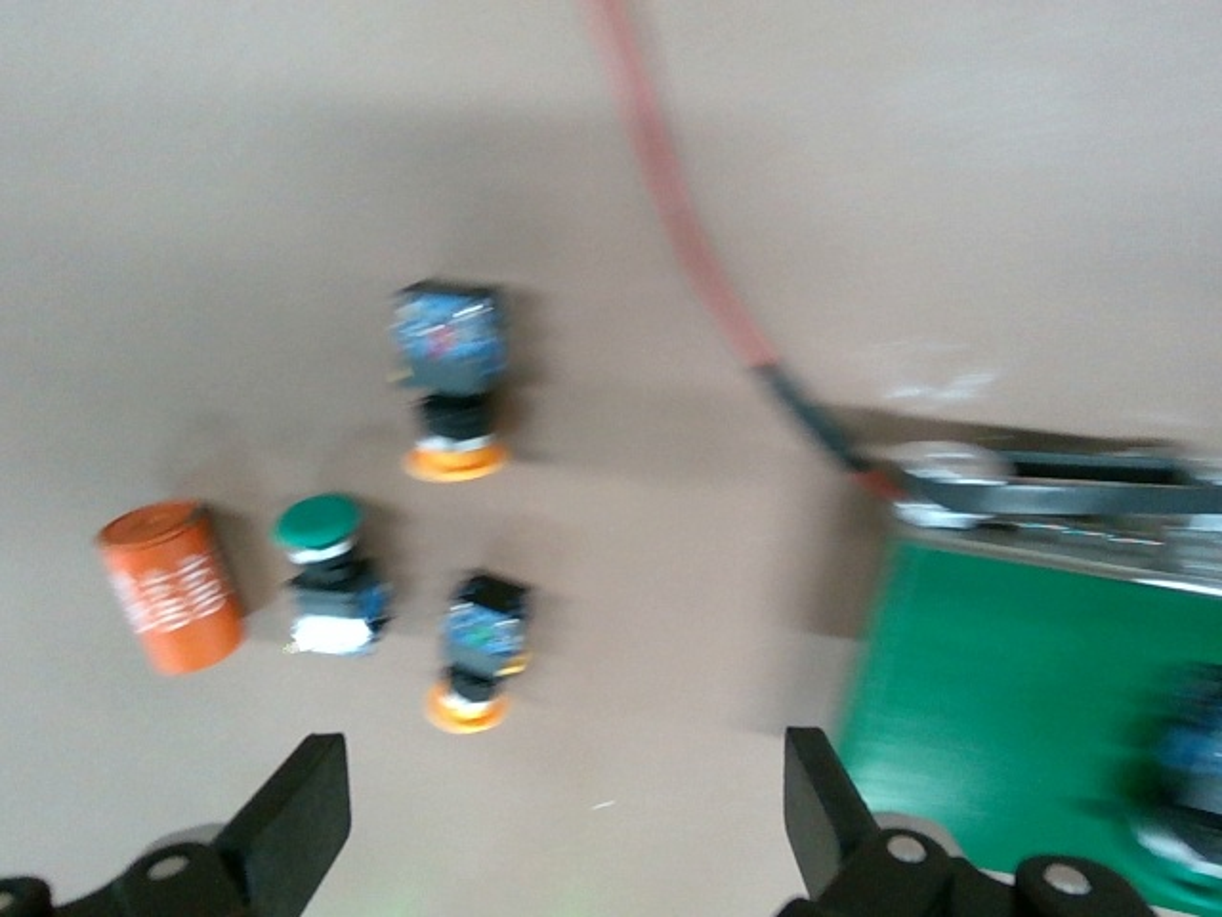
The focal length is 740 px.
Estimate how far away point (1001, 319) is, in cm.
27.2
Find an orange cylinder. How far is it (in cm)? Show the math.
Position in the image: (159, 549)
Edge pixels: (144, 506), (203, 667)
Size in the image = √((203 − 144)² + (667 − 506)²) = 171 px
Physical size ≈ 8.9 cm
Distance = focal length × physical size / size in the image = 740 × 8.9 / 171 = 38.5 cm
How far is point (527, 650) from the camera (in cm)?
39.1
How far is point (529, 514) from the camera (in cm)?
35.1
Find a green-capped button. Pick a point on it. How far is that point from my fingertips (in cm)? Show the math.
Where the fingertips would meet: at (570, 746), depth ≈ 16.4 cm
Green-capped button: at (316, 524), depth ≈ 34.6 cm
Forward = object depth − fingertip depth = 34.6 − 16.4 = 18.2 cm
Right of the fingertips ≈ -13.1 cm
Down from the fingertips ≈ -3.5 cm
Total distance = √(forward² + right² + down²) = √(18.2² + (-13.1)² + (-3.5)²) = 22.7 cm
